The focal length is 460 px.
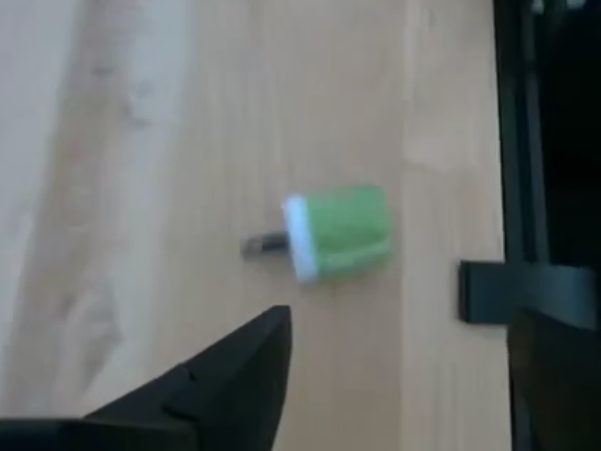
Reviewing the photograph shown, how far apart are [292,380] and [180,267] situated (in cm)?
5.8

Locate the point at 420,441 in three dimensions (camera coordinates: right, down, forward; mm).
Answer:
(44, 79, 160)

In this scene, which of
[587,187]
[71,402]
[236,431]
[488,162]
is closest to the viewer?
[236,431]

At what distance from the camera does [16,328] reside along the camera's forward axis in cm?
16.6

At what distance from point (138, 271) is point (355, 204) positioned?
0.082m

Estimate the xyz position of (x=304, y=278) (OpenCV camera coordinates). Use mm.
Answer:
(2, 20, 171)

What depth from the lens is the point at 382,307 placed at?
17.3 cm

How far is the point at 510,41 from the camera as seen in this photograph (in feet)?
0.673

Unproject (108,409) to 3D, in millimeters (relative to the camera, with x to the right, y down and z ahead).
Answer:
(-26, 25, 64)

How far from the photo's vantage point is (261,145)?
188 mm

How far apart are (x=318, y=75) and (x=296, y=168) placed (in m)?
0.043

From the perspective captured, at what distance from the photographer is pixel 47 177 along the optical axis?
0.180m

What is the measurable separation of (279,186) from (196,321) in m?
0.059

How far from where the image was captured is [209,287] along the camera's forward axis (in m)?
0.172

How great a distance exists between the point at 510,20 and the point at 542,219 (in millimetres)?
97

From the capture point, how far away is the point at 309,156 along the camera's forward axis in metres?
0.187

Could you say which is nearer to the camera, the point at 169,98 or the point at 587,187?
the point at 169,98

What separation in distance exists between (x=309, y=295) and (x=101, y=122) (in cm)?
10.4

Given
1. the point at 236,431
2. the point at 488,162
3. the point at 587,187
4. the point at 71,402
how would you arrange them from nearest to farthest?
the point at 236,431, the point at 71,402, the point at 488,162, the point at 587,187

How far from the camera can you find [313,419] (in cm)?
16.1

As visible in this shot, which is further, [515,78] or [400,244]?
[515,78]

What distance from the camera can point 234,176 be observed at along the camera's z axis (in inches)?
7.23

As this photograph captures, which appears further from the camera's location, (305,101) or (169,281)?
(305,101)
